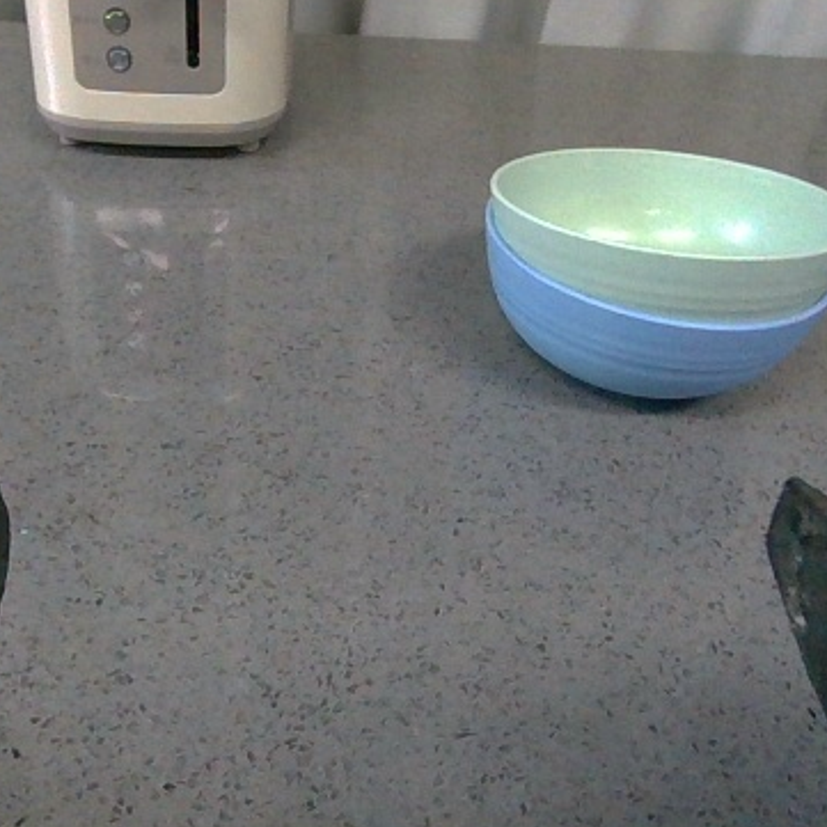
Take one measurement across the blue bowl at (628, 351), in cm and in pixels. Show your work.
True size ≈ 10.8 cm
Edges: (494, 286), (792, 352)
Apparent size = √((792 − 494)² + (352 − 286)²) = 305 px
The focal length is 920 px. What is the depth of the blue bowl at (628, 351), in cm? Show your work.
Depth = focal length × true size ÷ apparent size = 920 × 10.8 ÷ 305 = 32.6 cm
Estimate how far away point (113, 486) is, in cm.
31.1
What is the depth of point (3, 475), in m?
0.313
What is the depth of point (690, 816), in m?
0.221
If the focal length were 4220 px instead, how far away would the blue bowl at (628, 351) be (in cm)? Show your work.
Depth = focal length × true size ÷ apparent size = 4220 × 10.8 ÷ 305 = 149.4 cm
